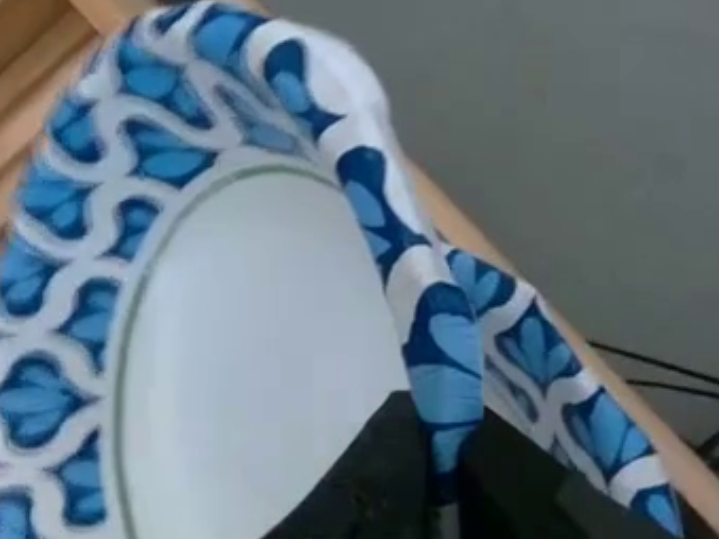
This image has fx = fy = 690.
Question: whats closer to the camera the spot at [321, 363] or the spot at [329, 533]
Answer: the spot at [329, 533]

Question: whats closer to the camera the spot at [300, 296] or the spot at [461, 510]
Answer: the spot at [461, 510]

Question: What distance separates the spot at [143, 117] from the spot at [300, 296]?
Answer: 5.6 cm

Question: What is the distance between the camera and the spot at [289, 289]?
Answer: 15.3 cm

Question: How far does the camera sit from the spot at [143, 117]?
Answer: 16.0 cm

